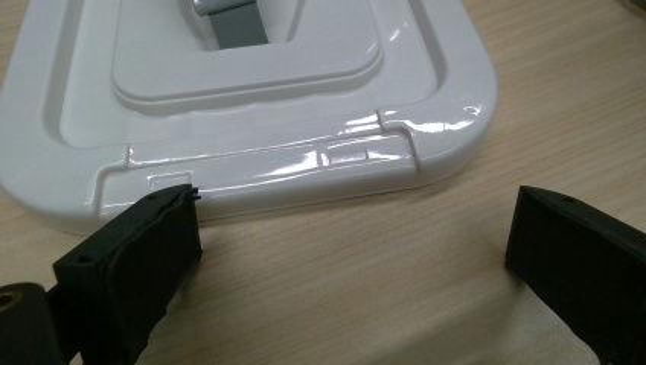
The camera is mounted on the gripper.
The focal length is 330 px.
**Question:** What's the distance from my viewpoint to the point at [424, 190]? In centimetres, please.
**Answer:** 10.9 cm, roughly.

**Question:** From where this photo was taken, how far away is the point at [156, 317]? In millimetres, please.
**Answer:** It's roughly 70 mm from the lens.

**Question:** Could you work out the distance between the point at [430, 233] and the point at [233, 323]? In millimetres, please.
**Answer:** Approximately 64 mm.

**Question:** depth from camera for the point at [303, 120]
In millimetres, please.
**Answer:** It's about 113 mm away.

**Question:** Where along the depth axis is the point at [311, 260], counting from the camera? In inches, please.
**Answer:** Depth: 3.9 in.

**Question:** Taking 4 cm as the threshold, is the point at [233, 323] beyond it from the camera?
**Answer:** yes

